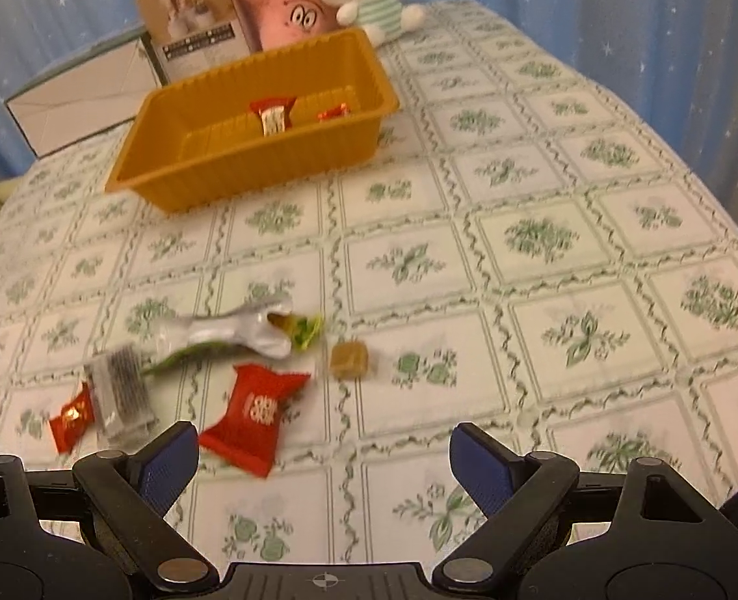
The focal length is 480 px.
Compare the depth of the red packet at (256, 410) and the orange tray at (254, 149). Which is farther? Use a full sentence. Between the red packet at (256, 410) and the orange tray at (254, 149), the more distant from the lens is the orange tray.
Compare the depth of the point at (210, 580) and the point at (405, 127). Which is farther? Use a full sentence. Between the point at (210, 580) and the point at (405, 127), the more distant from the lens is the point at (405, 127).
Compare the depth of the point at (217, 522) and the point at (357, 127). Which is farther? Use a full sentence. Between the point at (217, 522) and the point at (357, 127), the more distant from the lens is the point at (357, 127).
Compare the depth of the point at (478, 58) and the point at (595, 149). Which is farther? Use a full sentence. Between the point at (478, 58) and the point at (595, 149), the more distant from the lens is the point at (478, 58).
what depth is the point at (699, 452) at
Use a full sentence. From the look of it, the point at (699, 452) is 21.0 cm from the camera.
